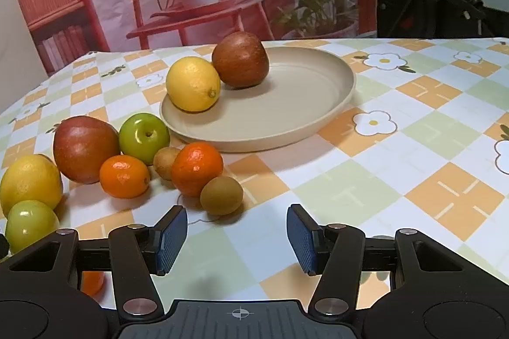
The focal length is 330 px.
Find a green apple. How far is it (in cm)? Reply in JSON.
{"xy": [143, 134], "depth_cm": 26.4}
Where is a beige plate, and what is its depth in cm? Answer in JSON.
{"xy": [308, 85], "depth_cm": 33.7}
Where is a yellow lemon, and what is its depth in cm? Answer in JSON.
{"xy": [191, 77], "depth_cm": 31.2}
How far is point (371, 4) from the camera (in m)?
1.166
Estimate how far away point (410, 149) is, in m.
0.231
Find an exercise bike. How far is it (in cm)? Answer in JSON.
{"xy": [422, 0], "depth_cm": 102.9}
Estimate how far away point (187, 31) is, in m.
0.976
